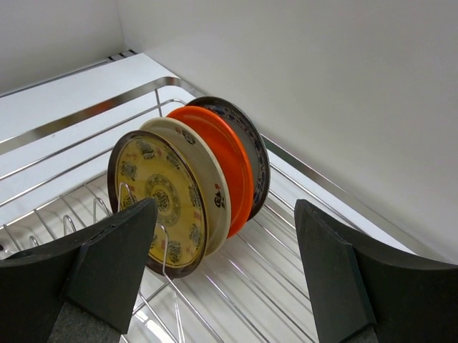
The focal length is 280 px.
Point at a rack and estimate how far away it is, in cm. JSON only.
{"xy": [245, 294], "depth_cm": 31.1}
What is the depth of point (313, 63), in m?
0.38
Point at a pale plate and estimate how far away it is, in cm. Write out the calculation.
Pixel: (202, 162)
Endpoints: (165, 118), (226, 235)
Apparent span = sqrt((226 - 165)^2 + (235 - 118)^2) = 132 px
Actual span ≈ 12.4 cm
Distance = focal length * actual span / apparent span = 280 * 12.4 / 132 = 26.3 cm
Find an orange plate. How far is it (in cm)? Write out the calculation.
Pixel: (217, 133)
Endpoints: (193, 106), (248, 217)
Apparent span = sqrt((248 - 193)^2 + (217 - 106)^2) = 124 px
Actual span ≈ 12.3 cm
Distance = focal length * actual span / apparent span = 280 * 12.3 / 124 = 27.8 cm
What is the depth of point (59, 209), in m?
0.35
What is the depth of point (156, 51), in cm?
62.5
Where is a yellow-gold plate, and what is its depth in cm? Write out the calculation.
Pixel: (145, 162)
Endpoints: (119, 139), (197, 264)
Apparent span = sqrt((197 - 119)^2 + (264 - 139)^2) = 147 px
Actual span ≈ 14.7 cm
Distance = focal length * actual span / apparent span = 280 * 14.7 / 147 = 28.0 cm
